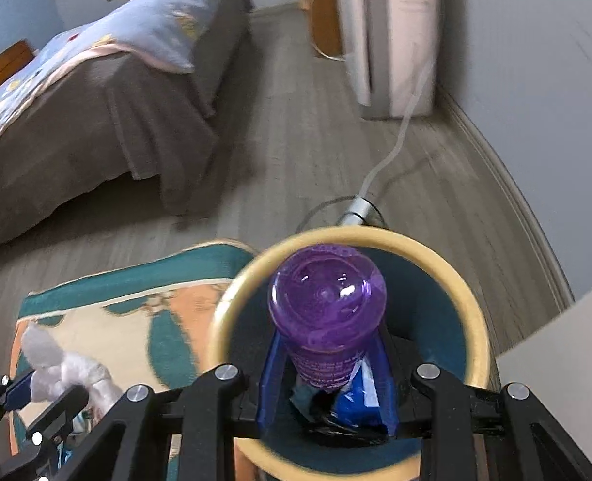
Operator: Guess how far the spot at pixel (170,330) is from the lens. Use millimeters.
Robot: About 319 mm
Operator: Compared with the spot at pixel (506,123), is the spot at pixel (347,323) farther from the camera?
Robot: No
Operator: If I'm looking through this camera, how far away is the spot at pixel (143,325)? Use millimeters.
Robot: About 332 mm
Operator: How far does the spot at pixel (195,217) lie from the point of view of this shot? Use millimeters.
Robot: About 772 mm
